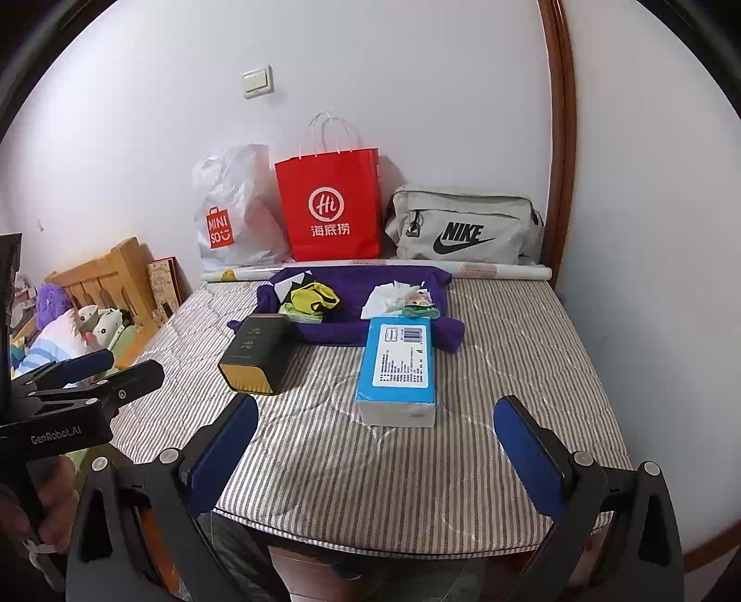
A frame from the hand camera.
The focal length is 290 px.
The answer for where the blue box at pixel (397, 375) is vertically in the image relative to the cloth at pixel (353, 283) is down.
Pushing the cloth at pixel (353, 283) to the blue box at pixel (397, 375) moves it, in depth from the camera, closer
